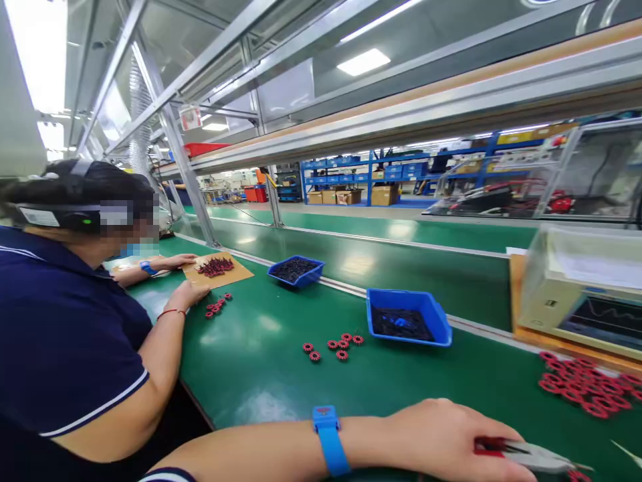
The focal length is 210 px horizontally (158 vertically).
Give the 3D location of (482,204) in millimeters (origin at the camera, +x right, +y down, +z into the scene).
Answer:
(1263, -380, 1926)

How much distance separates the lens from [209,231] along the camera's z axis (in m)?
0.909

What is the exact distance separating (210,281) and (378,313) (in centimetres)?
49.4

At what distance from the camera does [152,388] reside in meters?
0.245

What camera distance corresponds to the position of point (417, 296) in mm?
452

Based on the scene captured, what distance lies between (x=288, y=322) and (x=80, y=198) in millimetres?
448

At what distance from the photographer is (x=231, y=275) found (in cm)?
65.1

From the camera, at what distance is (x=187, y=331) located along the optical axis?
0.413 m

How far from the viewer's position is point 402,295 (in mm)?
453

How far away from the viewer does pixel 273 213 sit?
123.7 cm

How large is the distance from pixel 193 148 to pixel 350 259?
4.080ft

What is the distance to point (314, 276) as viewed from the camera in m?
0.621

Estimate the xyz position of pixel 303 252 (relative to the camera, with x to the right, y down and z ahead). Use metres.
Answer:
(-0.124, 0.106, 1.431)

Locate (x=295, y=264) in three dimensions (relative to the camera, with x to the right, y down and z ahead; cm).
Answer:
(-7.7, 9.2, 61.9)

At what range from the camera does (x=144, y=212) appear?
14.18 inches
